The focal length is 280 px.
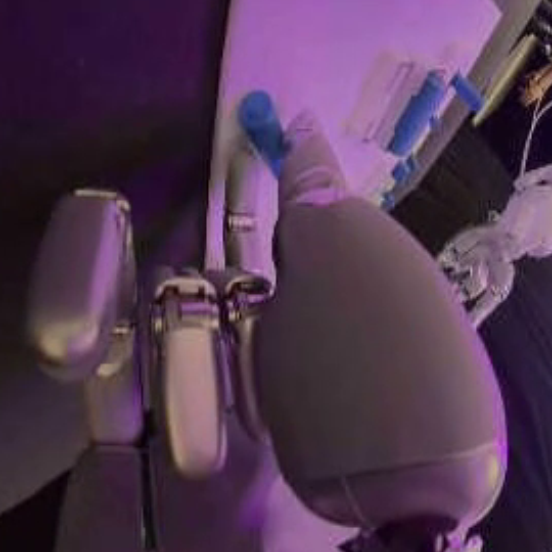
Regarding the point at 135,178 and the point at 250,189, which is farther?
the point at 250,189

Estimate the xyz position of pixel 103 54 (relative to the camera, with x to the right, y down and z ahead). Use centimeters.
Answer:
(-5.0, -4.8, 5.8)

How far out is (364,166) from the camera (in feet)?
0.841

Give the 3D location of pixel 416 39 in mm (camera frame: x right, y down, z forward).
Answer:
(96, -129, 145)

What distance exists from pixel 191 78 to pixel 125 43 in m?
0.027

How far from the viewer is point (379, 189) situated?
0.357 meters

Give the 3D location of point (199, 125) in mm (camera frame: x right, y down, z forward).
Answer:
(-31, -47, 100)

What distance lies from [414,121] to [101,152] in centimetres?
19.7

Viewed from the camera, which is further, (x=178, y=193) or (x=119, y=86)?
(x=178, y=193)

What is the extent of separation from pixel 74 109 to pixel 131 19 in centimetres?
2.8

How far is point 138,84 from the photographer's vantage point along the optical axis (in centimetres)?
7.2

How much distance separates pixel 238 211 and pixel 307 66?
64 millimetres

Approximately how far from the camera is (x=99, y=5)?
0.048 m

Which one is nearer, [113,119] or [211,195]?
[113,119]

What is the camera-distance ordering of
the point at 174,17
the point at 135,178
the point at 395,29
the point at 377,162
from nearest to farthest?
the point at 174,17, the point at 135,178, the point at 395,29, the point at 377,162

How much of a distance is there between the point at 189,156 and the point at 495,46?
0.523 metres

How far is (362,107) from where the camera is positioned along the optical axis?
0.542ft

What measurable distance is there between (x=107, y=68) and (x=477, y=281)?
0.463 m

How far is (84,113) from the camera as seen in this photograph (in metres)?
0.067

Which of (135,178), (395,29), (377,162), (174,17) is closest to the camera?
(174,17)

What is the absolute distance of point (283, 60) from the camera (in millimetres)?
99

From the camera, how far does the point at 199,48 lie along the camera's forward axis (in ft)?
0.251

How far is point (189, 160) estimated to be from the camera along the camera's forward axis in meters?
0.110
